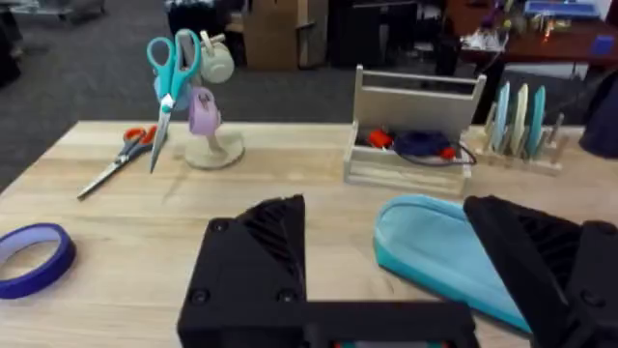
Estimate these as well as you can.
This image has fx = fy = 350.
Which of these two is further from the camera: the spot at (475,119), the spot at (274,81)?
spot at (274,81)
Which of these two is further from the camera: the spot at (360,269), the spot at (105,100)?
spot at (105,100)
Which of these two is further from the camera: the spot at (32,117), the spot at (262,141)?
spot at (32,117)
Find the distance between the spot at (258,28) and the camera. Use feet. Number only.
9.7
